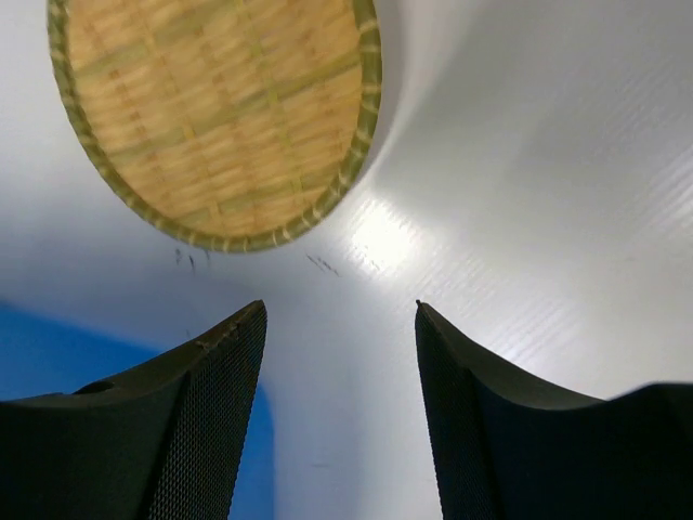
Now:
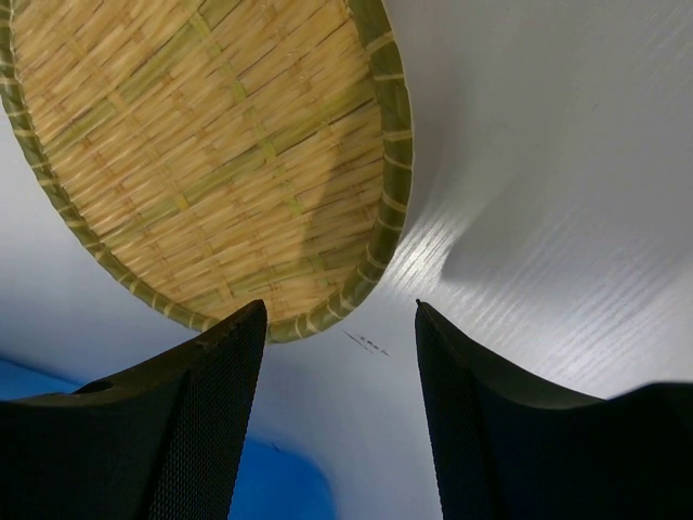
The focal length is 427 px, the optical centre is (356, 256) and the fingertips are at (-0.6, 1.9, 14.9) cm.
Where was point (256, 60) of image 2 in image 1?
[275, 28]
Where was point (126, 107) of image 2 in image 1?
[157, 50]
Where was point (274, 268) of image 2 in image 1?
[260, 191]
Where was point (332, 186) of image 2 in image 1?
[318, 127]
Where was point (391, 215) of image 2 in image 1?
[361, 146]
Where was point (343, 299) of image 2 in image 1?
[316, 211]
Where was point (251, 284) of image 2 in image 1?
[238, 204]
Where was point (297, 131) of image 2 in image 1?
[297, 84]
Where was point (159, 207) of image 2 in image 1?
[168, 135]
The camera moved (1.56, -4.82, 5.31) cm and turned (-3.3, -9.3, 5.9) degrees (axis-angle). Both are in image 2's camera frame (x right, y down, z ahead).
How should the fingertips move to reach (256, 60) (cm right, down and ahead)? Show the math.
In image 1: (275, 28)
Lens distortion: small
With the camera's turn undone = (275, 28) rotated by (3.3, 9.3, -5.9) degrees = (319, 7)
Disparity in x = 319 - 256 = 63 px
Pixels from centre = 319 - 356 = -37 px
Depth = (focal length * move right - pixels from centre * move ahead) / disparity = (427 * 1.56 - (-37) * 5.31) / 63 = (666.12 - (-196.47)) / 63 = 862.59 / 63 = 13.7 cm
Right of the camera = (x - centre x) * depth / focal length = (256 - 356) * 13.7 / 427 = -3.2 cm
Down from the camera = (y - centre y) * depth / focal length = (60 - 256) * 13.7 / 427 = -6.3 cm
Offset = (right, down, depth) - fingertips = (-3.2, -6.3, 13.7) - (-0.6, 1.9, 14.9) = (-2.6, -8.2, -1.2) cm
Between the fingers? no
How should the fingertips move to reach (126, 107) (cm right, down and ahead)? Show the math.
In image 1: (157, 50)
Lens distortion: small
With the camera's turn undone = (157, 50) rotated by (3.3, 9.3, -5.9) degrees = (212, 51)
Disparity in x = 212 - 126 = 86 px
Pixels from centre = 212 - 356 = -144 px
Depth = (focal length * move right - pixels from centre * move ahead) / disparity = (427 * 1.56 - (-144) * 5.31) / 86 = (666.12 - (-764.64)) / 86 = 1430.76 / 86 = 16.6 cm
Right of the camera ~ -9.1 cm
Down from the camera ~ -5.9 cm
Offset = (right, down, depth) - fingertips = (-9.1, -5.9, 16.6) - (-0.6, 1.9, 14.9) = (-8.5, -7.8, 1.7) cm
Between the fingers? no
